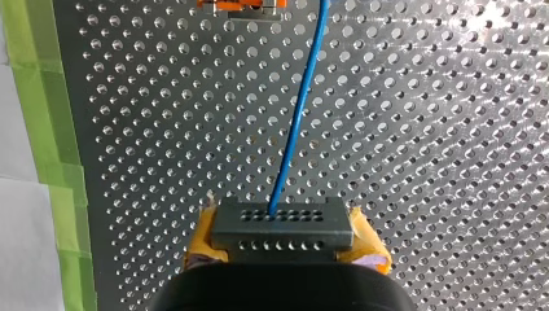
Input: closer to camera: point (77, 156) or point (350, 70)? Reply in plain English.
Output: Of point (77, 156) and point (350, 70), nearest the camera position is point (350, 70).
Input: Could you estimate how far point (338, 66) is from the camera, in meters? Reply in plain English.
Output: Point (338, 66) sits 0.34 m from the camera.
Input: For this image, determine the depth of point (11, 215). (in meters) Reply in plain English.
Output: From the look of it, point (11, 215) is 0.43 m from the camera.
